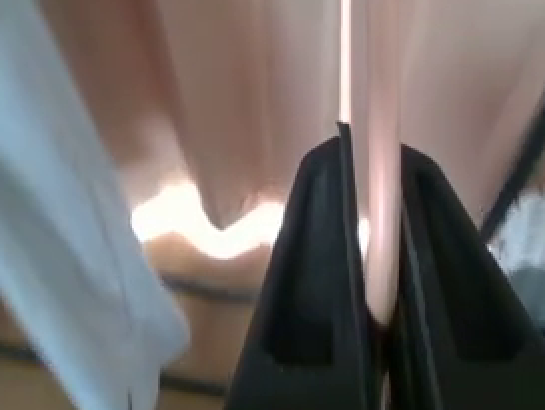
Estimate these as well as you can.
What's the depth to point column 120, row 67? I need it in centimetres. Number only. 81.6
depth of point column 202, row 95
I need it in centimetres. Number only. 83.4
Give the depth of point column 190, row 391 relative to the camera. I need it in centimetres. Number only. 104.2
